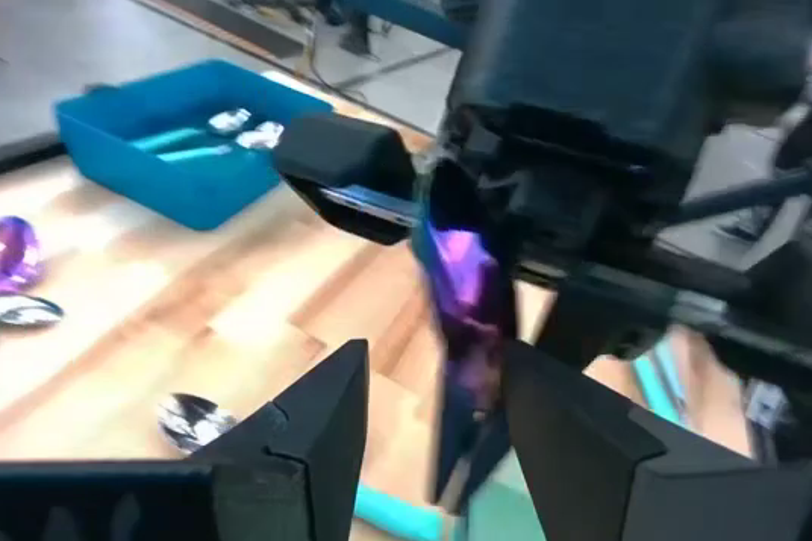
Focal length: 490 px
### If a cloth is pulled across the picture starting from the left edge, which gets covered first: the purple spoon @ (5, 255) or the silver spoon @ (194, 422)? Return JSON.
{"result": "the purple spoon"}

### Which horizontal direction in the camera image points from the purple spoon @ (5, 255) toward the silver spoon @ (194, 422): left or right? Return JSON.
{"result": "right"}

